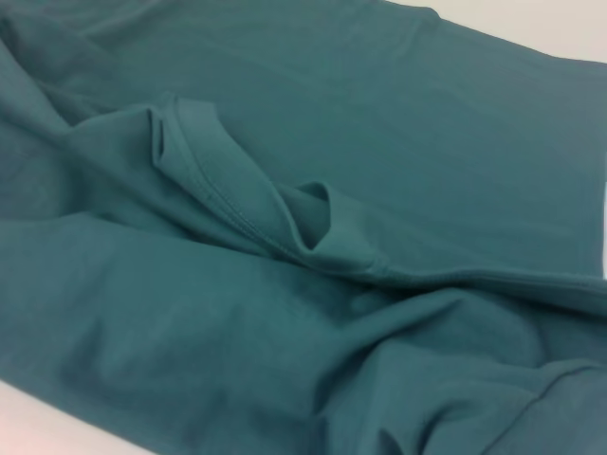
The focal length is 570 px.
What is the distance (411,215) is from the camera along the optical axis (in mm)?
336

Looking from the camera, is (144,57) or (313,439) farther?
(144,57)

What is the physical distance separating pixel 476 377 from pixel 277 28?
318 mm

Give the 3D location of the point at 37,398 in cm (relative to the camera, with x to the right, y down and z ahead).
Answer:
(-11.0, 6.9, 23.5)

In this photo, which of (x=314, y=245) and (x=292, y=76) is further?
(x=292, y=76)

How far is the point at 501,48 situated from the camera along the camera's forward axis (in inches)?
19.18

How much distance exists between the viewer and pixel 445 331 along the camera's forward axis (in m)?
0.276

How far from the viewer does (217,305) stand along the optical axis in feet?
0.873

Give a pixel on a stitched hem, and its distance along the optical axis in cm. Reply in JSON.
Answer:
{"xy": [229, 203], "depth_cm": 30.0}

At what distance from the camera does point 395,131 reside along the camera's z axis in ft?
1.266

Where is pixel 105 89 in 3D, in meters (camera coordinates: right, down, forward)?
(-0.130, -0.089, 0.370)

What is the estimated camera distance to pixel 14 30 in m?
0.394

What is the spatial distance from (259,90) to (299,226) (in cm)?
12.8

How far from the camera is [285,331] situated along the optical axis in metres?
0.265

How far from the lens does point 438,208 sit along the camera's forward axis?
0.344 meters

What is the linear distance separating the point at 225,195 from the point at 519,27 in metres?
0.361

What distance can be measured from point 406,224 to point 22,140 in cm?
21.8
